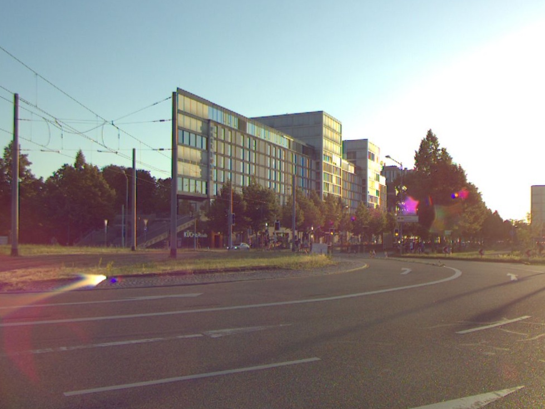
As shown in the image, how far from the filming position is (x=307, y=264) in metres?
21.7

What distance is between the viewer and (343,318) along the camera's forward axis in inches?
351

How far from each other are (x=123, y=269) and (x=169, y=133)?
1502 cm

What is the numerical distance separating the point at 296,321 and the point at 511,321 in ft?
11.9

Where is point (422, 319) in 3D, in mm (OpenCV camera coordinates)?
(2504, 1843, 9024)

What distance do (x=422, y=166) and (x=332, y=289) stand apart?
59.5 m

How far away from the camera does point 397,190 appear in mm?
66751

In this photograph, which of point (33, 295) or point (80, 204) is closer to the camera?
point (33, 295)

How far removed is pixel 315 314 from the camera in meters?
9.41

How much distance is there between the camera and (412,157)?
71.2 m

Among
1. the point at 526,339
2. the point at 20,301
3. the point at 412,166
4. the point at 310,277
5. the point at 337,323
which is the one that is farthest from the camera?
the point at 412,166

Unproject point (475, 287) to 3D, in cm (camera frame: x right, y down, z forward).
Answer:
(530, 209, 1410)

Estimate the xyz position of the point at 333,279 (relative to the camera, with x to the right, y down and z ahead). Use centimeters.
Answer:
(176, 208, 1573)

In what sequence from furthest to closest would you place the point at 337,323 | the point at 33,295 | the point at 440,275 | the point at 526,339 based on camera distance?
the point at 440,275 → the point at 33,295 → the point at 337,323 → the point at 526,339

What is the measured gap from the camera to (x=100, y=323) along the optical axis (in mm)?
8329

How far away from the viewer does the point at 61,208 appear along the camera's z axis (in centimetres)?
6934

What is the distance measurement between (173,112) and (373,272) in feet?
52.6

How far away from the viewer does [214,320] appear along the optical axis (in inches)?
339

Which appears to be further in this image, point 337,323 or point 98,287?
point 98,287

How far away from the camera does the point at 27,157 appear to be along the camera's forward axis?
71860mm

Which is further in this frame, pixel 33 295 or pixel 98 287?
pixel 98 287

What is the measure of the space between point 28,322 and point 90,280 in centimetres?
577

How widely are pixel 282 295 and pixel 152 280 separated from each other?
4.14 metres
